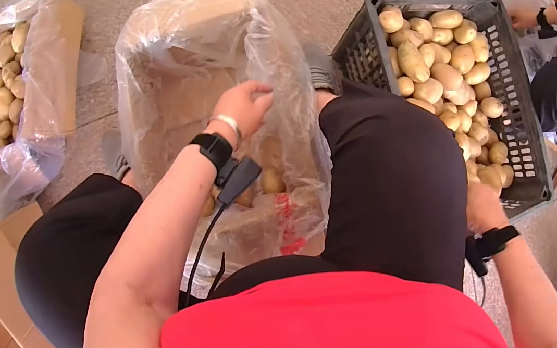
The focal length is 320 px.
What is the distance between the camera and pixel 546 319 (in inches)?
10.69

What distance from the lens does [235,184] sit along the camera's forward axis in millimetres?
405

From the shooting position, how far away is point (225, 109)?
1.369ft

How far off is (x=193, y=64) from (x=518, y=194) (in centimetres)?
78.7

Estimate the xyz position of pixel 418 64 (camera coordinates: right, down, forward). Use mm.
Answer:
(231, -187, 483)

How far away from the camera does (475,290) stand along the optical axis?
761 mm

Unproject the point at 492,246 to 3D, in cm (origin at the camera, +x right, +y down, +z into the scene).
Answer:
(30.9, 11.2, 38.7)

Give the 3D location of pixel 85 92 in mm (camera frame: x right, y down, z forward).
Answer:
(-533, -207, 728)

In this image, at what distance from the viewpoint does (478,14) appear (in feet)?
1.832

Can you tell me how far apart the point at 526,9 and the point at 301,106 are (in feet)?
2.582

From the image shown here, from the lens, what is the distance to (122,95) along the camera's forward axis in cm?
52.8

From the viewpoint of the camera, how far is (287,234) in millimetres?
559

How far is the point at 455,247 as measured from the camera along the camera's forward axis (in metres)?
0.323

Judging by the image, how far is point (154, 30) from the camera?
523mm

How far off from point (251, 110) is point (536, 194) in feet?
1.960

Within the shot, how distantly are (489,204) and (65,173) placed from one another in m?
0.928

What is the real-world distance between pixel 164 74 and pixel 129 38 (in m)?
0.125
